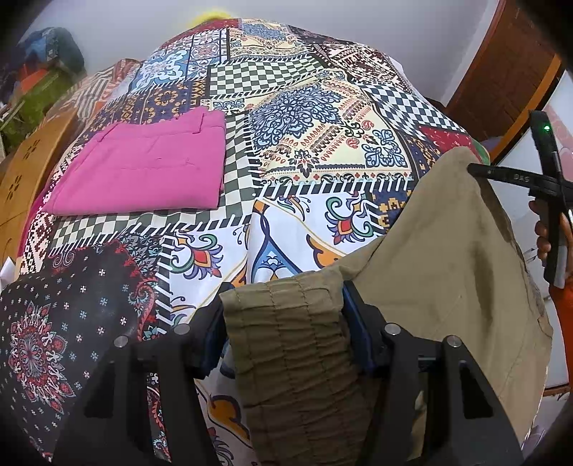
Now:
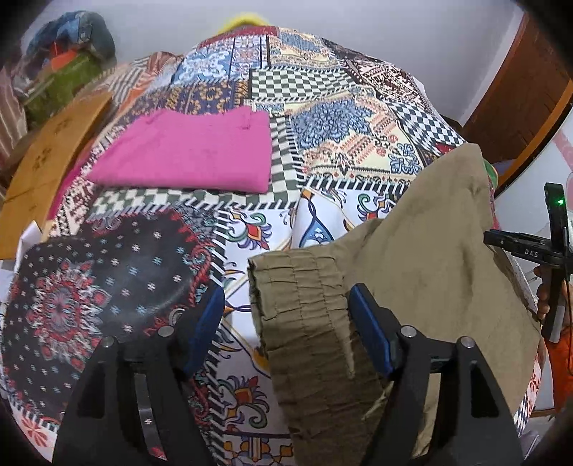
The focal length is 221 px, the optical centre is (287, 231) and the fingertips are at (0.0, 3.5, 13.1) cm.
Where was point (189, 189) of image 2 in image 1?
[136, 212]
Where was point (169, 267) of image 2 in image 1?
[115, 309]
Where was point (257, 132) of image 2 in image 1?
[209, 135]
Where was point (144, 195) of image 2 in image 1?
[94, 225]
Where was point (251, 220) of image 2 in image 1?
[199, 244]
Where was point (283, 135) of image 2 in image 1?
[239, 135]
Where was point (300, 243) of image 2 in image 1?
[252, 270]
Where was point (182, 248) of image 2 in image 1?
[127, 285]
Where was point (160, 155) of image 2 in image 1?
[108, 176]
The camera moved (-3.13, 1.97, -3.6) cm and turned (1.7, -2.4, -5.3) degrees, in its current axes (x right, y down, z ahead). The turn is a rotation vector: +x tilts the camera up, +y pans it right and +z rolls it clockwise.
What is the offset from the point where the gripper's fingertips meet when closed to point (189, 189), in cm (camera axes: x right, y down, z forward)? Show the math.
Match in image 1: (136, 212)
Lens distortion: too large to triangulate
Depth ≈ 22.2 cm
Right of the camera ≈ -10.7 cm
Down from the camera ≈ -4.6 cm
From the fingertips = (right, down, depth) − fingertips = (-10.7, -4.6, 22.2) − (0.0, 3.5, 13.1) = (-10.7, -8.1, 9.1) cm
If I closed now, would that point be between the fingertips? no
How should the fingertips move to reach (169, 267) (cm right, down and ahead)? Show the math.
Match in image 1: (115, 309)
Lens distortion: too large to triangulate
Depth ≈ 15.8 cm
Right of the camera ≈ -9.4 cm
Down from the camera ≈ 2.9 cm
From the fingertips = (right, down, depth) − fingertips = (-9.4, 2.9, 15.8) − (0.0, 3.5, 13.1) = (-9.4, -0.6, 2.7) cm
If I closed now, would that point be between the fingertips? no
